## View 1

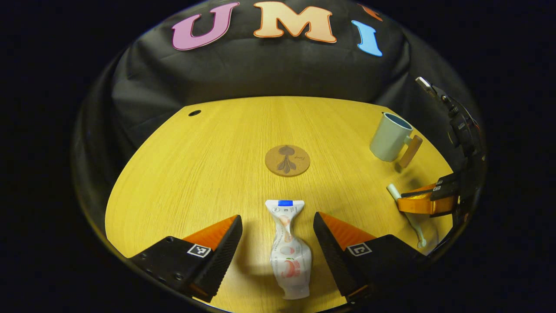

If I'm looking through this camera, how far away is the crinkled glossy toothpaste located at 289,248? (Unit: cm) 12.1 centimeters
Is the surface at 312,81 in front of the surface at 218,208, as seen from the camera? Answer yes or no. no
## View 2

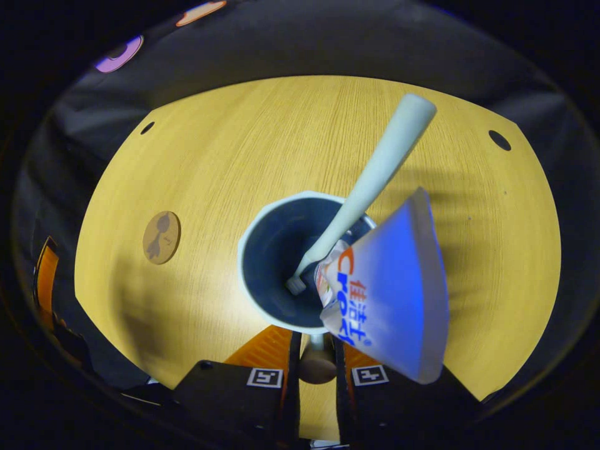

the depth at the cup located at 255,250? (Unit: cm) 11.2 centimeters
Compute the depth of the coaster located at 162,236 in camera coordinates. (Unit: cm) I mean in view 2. 23.5 centimeters
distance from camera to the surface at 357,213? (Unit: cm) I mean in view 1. 16.8 centimeters
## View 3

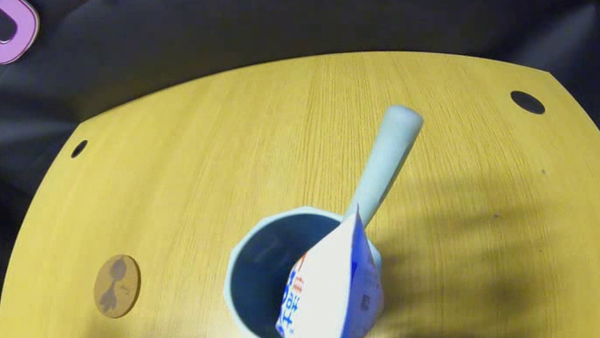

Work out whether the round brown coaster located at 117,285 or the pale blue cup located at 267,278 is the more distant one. the round brown coaster
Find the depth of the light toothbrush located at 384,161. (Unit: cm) 10.0 centimeters
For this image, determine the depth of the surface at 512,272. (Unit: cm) 16.5 centimeters
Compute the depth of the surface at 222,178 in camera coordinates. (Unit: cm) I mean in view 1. 22.3 centimeters
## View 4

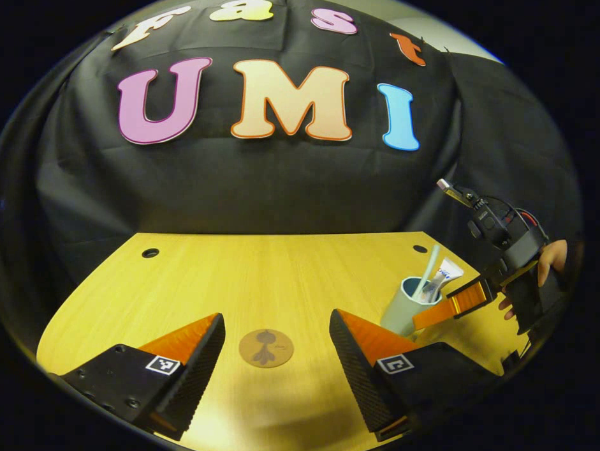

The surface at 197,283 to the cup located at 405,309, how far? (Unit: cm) 38.6 centimeters
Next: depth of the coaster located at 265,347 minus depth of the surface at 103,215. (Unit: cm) -17.5 centimeters
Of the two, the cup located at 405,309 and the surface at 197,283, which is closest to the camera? the cup located at 405,309
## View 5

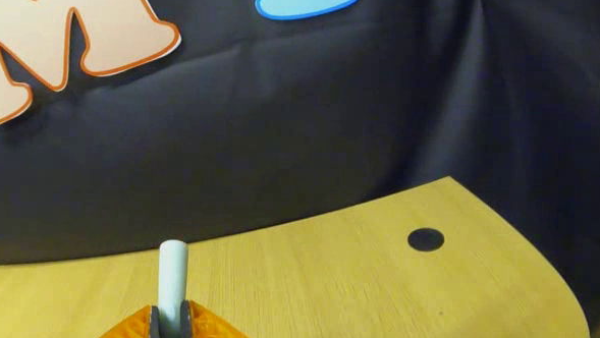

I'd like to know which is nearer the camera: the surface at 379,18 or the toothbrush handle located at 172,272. the toothbrush handle located at 172,272
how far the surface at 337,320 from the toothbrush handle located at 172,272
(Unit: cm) 26.1 centimeters
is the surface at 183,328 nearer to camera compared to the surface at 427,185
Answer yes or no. yes
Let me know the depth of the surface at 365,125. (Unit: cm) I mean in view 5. 51.4 centimeters
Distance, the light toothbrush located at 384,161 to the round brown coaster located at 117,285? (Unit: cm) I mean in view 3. 30.8 centimeters
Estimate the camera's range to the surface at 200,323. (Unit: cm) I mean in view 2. 19.1 centimeters
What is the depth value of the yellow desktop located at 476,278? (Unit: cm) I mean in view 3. 17.1 centimeters
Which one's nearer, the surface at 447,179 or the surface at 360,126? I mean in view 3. the surface at 447,179
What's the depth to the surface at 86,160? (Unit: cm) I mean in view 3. 44.7 centimeters
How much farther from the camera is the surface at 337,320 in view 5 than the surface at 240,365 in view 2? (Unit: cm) 25.8 centimeters
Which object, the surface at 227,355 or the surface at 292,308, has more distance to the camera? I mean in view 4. the surface at 292,308
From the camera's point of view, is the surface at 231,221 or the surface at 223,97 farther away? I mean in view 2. the surface at 223,97
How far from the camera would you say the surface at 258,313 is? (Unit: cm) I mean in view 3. 12.3 centimeters
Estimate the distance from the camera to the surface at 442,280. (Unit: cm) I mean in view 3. 17.8 centimeters
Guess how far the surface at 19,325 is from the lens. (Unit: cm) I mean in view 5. 30.2 centimeters
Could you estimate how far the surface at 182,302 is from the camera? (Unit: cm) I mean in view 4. 30.8 centimeters
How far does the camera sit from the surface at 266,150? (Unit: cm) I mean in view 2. 24.9 centimeters
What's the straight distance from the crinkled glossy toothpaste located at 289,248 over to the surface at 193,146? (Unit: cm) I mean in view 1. 31.0 centimeters
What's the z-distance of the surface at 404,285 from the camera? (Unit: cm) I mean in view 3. 18.4 centimeters
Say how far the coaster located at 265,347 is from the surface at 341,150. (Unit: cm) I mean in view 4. 57.8 centimeters
